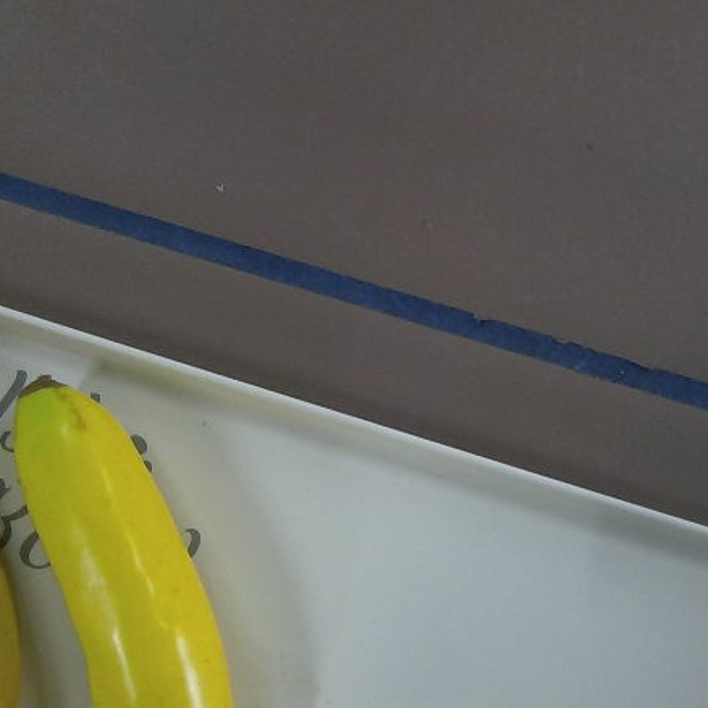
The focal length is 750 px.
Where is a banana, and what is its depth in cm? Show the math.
Position in the image: (139, 606)
Endpoints: (61, 590), (187, 553)
Size in pixels = sqrt((187 - 61)^2 + (590 - 553)^2) = 131 px
True size: about 4.0 cm
Depth = focal length * true size / size in pixels = 750 * 4.0 / 131 = 22.9 cm
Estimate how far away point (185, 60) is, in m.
0.30
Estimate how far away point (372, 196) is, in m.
0.29
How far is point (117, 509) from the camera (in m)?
0.24
